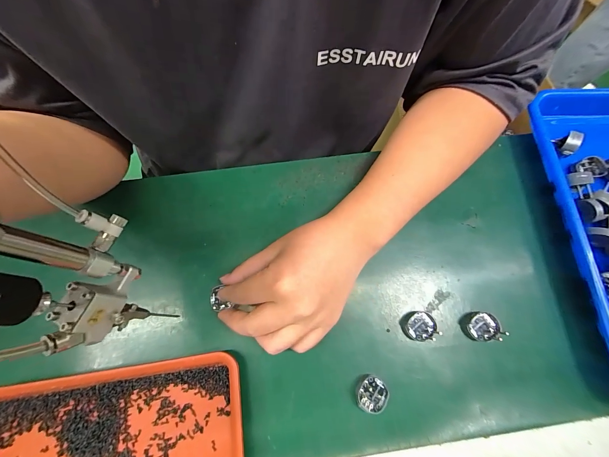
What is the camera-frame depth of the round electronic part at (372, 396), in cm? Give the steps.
Edge pixels: (372, 374), (372, 414)
Actual span parallel to the image plane ≈ 3.5 cm
Apparent span = 414 - 374 = 40 px
Focal length ≈ 260 px
Distance from the camera = focal length × actual span / apparent span = 260 × 3.5 / 40 = 22.8 cm
